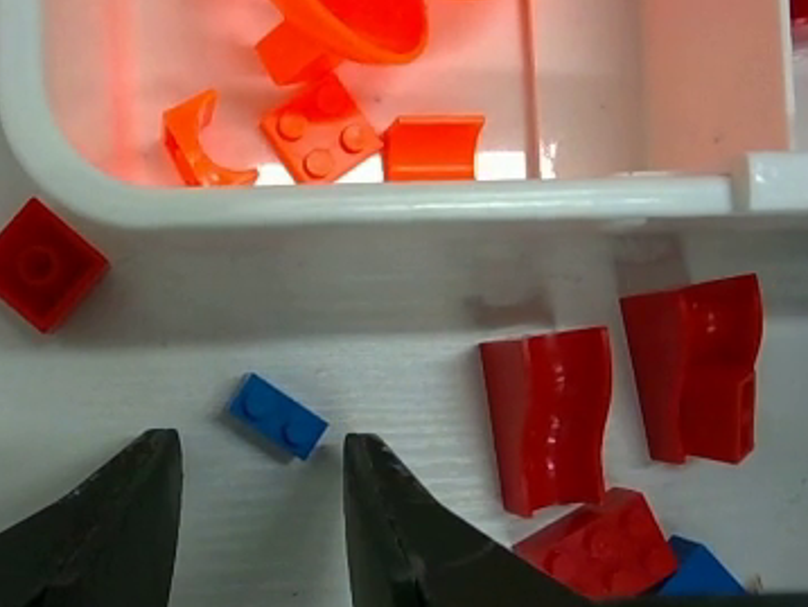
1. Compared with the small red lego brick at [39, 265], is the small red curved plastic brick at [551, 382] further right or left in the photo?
right
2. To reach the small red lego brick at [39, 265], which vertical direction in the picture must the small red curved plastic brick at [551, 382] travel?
up
